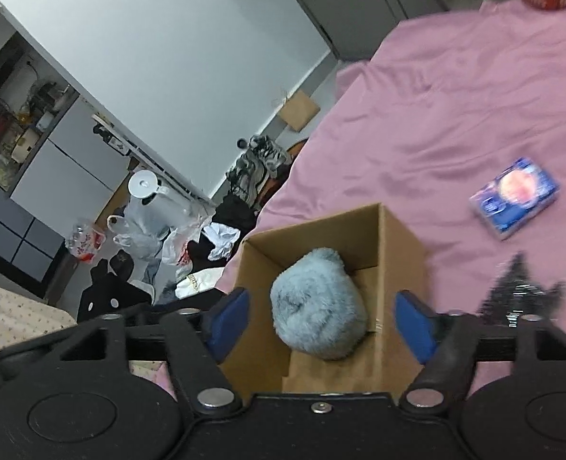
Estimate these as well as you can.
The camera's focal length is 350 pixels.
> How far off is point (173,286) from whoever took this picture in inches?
That's 53.2 inches.
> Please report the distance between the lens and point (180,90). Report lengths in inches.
Looks like 47.8 inches.
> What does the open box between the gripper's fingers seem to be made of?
It seems to be made of brown cardboard.
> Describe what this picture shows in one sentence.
A black gripper with blue pads is positioned over an open box holding a fuzzy grey-blue object, on a surface covered with pink cloth in a cluttered room.
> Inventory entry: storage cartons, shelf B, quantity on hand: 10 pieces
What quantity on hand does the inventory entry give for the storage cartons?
The entry gives a quantity of 10 pieces.
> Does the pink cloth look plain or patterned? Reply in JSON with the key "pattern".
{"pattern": "plain"}
